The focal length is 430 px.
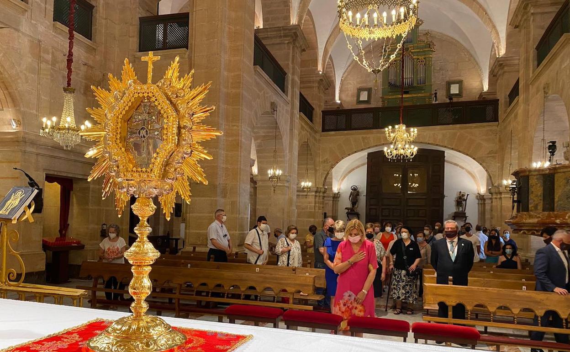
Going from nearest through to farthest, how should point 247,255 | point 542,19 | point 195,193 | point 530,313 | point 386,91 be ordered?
point 530,313, point 247,255, point 195,193, point 542,19, point 386,91

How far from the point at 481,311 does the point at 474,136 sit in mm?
13828

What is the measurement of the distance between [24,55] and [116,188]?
7292 millimetres

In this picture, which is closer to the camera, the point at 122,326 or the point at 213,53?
the point at 122,326

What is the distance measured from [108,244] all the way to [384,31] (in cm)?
730

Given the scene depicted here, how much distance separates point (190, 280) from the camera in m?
6.25

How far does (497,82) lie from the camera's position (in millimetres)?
18938

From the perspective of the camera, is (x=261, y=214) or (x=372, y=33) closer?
(x=372, y=33)

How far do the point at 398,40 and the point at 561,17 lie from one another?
12979 mm

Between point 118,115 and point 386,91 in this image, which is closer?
point 118,115

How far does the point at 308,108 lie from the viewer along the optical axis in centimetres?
1919

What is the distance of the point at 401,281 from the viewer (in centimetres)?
785

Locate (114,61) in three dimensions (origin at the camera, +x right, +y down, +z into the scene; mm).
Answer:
(-4282, -2860, 10859)

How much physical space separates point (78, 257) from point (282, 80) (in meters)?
8.40

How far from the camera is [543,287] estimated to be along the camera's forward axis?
5.26 m

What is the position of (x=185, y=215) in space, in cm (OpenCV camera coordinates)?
(-240, 95, 1044)

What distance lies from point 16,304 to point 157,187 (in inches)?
80.7

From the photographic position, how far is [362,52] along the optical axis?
998 cm

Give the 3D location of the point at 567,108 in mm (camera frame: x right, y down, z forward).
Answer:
(5831, -1390, 8930)

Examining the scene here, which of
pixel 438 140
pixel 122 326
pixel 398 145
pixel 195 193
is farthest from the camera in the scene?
pixel 438 140

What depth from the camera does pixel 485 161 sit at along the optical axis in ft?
59.9

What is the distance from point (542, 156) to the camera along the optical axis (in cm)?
1213

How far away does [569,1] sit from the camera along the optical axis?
8922 millimetres
